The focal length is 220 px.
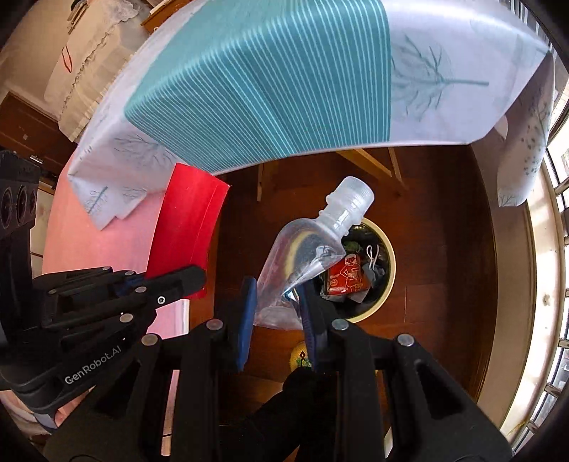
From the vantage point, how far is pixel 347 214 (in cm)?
13.0

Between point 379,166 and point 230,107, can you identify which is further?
point 379,166

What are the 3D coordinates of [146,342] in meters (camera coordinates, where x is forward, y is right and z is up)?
(0.065, -0.051, -0.046)

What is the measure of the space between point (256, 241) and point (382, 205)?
456 millimetres

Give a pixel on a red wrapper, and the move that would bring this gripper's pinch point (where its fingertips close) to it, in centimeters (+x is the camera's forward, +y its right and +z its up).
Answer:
[345,277], offset (39.9, 17.0, -10.2)

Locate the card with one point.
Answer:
(185, 231)

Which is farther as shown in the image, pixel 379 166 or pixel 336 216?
pixel 379 166

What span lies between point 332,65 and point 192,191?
0.392 feet

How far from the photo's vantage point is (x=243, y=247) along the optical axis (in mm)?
793

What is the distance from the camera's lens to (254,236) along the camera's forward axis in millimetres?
788

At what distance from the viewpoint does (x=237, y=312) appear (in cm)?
9.5

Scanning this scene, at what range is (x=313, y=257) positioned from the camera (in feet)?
0.40

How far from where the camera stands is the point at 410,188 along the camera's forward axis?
0.64 meters

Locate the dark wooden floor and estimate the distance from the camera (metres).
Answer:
(444, 248), 0.550 metres

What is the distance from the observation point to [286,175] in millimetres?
799

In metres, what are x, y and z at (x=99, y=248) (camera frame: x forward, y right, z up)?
(0.390, -0.426, -0.062)

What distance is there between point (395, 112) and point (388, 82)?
0.100 ft

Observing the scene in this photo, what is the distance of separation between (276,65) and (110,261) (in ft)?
1.59

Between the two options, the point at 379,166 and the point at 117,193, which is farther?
the point at 379,166

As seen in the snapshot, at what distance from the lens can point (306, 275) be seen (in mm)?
118
